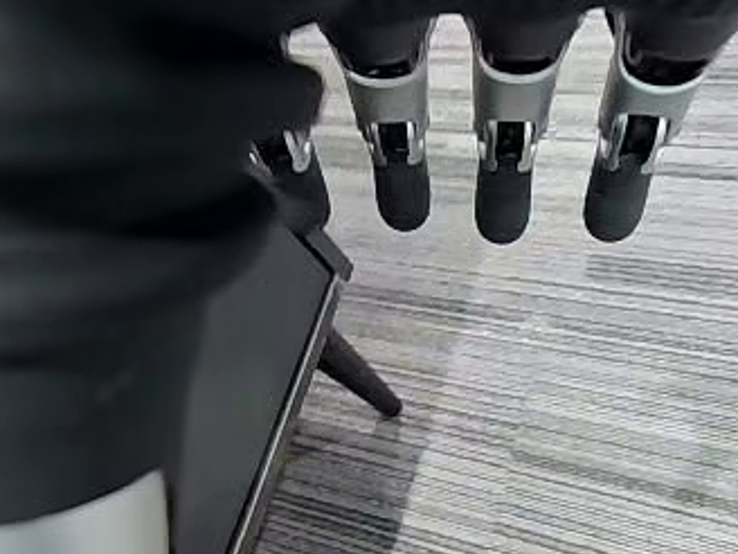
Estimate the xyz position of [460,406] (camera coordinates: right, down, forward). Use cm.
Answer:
(8.8, 12.4, 66.6)

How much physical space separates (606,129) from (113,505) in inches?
4.44

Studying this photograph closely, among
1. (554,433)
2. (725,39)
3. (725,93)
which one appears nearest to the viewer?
(725,39)

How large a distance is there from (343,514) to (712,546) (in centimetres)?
33.1

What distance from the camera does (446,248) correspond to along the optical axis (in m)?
0.76

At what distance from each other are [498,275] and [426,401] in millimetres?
150

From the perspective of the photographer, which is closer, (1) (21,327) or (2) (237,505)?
(1) (21,327)

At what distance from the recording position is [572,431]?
611mm

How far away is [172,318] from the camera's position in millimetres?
73

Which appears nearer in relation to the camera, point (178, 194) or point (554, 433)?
point (178, 194)

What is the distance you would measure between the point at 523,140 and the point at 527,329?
0.53m

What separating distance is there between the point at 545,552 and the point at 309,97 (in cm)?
57.1

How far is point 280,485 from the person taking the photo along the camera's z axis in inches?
27.47

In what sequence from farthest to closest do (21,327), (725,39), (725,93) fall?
(725,93) → (725,39) → (21,327)

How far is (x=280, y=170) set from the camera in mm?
145

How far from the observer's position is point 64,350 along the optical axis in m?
0.07

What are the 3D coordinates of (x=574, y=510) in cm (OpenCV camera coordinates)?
(17.8, 20.0, 57.6)

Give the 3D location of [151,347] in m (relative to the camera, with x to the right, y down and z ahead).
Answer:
(-0.021, 0.007, 0.073)

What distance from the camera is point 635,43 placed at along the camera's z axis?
4.26 inches

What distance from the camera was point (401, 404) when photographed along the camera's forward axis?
2.269 ft

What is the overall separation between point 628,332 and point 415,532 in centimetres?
27.2

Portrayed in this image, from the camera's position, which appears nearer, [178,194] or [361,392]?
[178,194]

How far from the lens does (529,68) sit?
148mm
